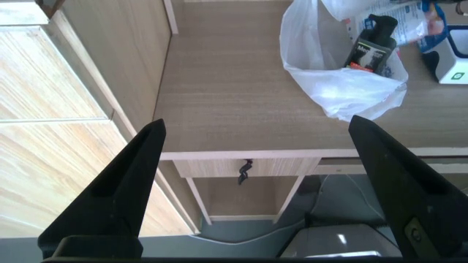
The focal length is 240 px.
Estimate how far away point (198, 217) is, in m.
0.948
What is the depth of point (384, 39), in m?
0.403
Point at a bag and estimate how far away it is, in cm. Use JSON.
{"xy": [352, 91], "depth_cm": 39.9}
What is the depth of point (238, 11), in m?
0.637
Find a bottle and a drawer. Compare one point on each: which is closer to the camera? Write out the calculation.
Bottle: at (374, 46), depth ≈ 41.6 cm
Drawer: at (278, 166), depth ≈ 49.8 cm
Comparison: 41.6 < 49.8
Closer to the camera: bottle
